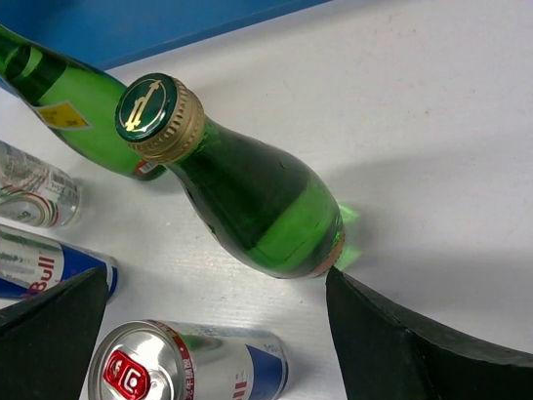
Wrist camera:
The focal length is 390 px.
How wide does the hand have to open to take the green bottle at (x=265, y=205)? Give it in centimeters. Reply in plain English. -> From the image, the width of the green bottle at (x=265, y=205) is estimated at 4.1 cm.
